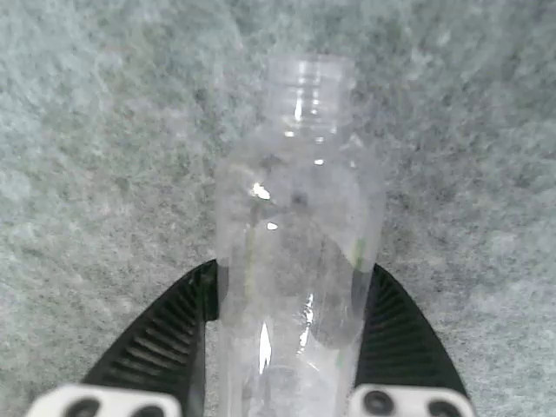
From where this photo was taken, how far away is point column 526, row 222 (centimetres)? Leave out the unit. 12.1
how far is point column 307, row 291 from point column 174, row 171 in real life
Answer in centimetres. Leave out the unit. 5.7
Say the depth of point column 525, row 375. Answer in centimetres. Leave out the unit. 14.8
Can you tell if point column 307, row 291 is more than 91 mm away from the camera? yes
